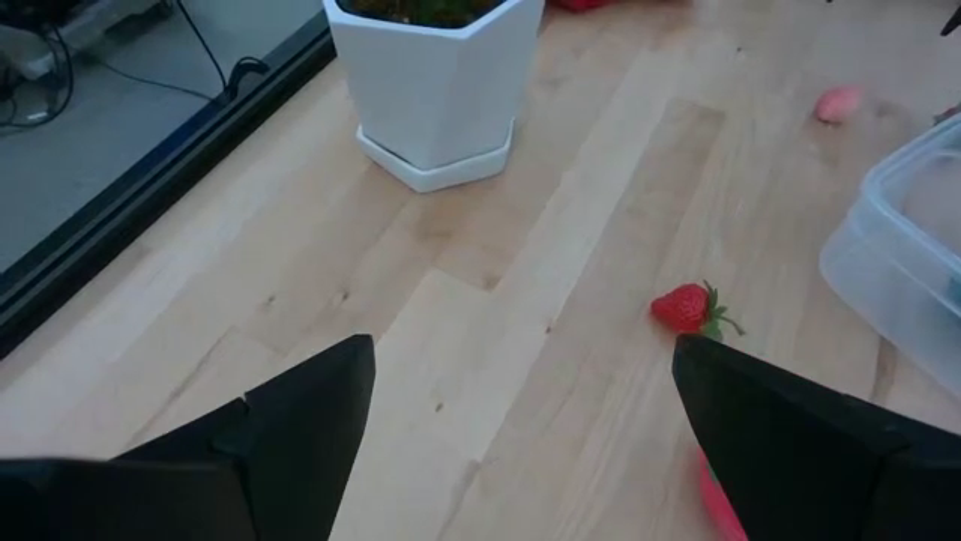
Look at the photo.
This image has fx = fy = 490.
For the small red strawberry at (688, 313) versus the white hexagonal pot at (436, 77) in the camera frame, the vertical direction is down.
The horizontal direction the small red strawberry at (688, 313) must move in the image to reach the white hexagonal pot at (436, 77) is left.
